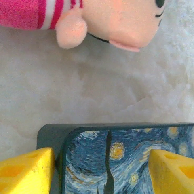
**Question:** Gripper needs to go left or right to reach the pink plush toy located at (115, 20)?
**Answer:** Right.

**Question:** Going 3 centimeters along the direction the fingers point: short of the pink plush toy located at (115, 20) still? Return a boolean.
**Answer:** True

